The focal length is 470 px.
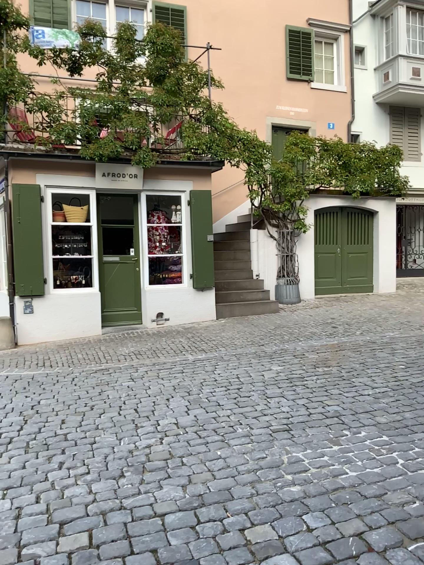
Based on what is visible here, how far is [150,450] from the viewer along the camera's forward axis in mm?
3191

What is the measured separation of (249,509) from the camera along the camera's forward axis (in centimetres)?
244

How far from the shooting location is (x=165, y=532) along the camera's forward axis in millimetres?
2289

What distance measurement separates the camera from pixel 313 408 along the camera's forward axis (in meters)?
3.88

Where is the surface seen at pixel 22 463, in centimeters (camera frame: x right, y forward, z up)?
(-125, 308, -120)

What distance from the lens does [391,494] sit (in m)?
2.53

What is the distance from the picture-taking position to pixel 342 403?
156 inches

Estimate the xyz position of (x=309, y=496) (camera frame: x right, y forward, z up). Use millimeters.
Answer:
(522, 2543, -1170)

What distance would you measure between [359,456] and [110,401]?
7.38 ft

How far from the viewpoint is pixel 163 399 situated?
4.25m

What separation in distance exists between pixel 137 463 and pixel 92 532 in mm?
696

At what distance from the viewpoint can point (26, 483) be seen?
2.81 meters

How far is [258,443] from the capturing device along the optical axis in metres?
3.23

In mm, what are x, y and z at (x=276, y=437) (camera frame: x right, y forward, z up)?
(448, 3326, -1108)

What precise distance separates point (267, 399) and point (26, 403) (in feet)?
7.13
